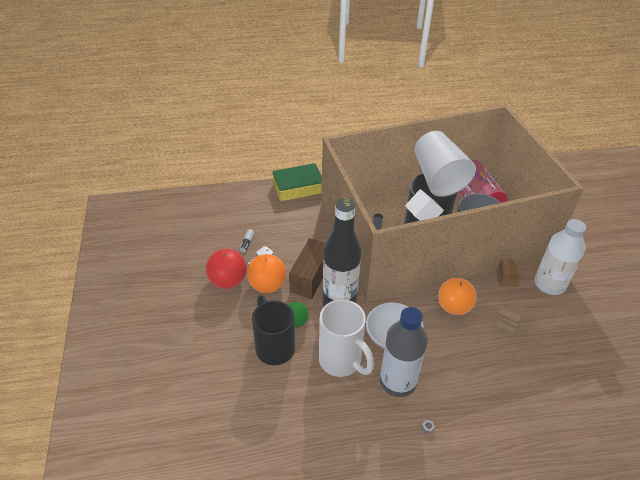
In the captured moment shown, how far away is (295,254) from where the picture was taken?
112.9cm

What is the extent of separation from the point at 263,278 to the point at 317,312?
0.363ft

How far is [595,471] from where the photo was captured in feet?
2.790

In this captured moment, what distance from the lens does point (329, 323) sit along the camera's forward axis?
0.947m

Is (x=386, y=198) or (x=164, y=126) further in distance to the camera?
(x=164, y=126)

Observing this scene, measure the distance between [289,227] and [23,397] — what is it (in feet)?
3.213

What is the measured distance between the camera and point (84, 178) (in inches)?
88.83

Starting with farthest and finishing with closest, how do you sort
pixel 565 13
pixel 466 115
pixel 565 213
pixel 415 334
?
pixel 565 13 > pixel 466 115 > pixel 565 213 > pixel 415 334

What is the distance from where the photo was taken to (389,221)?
3.904ft

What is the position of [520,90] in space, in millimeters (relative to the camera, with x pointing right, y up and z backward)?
(907, 676, -2718)

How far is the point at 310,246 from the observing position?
3.520ft

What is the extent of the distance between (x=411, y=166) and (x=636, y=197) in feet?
1.580

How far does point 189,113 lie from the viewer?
100.68 inches

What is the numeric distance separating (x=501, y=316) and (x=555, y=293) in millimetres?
136

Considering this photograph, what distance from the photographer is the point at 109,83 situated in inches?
106.68

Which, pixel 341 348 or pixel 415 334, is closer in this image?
pixel 415 334

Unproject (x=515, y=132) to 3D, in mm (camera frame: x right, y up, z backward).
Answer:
(377, 208, -1160)
